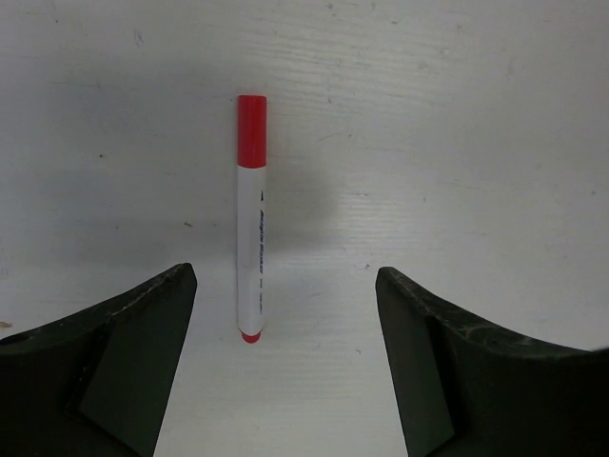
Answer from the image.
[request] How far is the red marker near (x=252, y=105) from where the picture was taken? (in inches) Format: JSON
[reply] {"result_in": 6.3}
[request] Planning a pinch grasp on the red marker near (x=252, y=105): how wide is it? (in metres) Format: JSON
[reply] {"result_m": 0.013}
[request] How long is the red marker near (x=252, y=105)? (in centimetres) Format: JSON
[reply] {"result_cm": 12.3}
